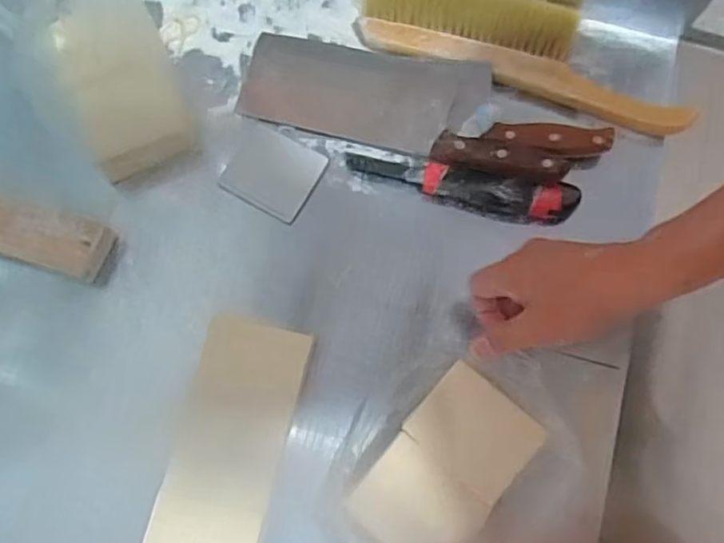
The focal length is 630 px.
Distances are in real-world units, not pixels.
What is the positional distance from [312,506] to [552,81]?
0.46m

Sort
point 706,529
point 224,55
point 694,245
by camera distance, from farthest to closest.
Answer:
1. point 224,55
2. point 706,529
3. point 694,245

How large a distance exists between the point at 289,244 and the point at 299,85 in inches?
6.32

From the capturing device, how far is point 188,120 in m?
0.61

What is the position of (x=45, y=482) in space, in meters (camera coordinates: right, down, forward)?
(-0.271, 0.181, 0.542)

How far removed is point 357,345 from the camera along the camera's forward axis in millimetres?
571

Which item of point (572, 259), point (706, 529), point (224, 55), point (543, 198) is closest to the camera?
point (572, 259)

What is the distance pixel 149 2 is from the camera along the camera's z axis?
2.170 feet

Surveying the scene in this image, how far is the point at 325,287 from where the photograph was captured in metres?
0.59

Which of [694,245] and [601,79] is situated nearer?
[694,245]

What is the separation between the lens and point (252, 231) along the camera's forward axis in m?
0.60

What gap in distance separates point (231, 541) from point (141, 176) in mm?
344

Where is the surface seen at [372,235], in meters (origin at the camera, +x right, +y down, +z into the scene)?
(0.010, -0.034, 0.607)

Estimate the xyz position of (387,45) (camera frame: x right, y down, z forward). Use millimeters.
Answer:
(26, -227, 637)

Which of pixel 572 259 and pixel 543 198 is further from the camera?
pixel 543 198

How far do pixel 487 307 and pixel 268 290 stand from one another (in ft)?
0.65

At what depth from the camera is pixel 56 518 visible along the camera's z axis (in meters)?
0.54

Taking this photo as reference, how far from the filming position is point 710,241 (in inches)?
15.36

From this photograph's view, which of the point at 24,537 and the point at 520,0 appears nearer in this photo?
the point at 24,537

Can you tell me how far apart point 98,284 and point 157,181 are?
0.12m

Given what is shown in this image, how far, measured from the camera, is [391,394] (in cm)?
55.6

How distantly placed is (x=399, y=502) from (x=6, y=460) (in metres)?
0.34

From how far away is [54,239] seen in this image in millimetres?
569
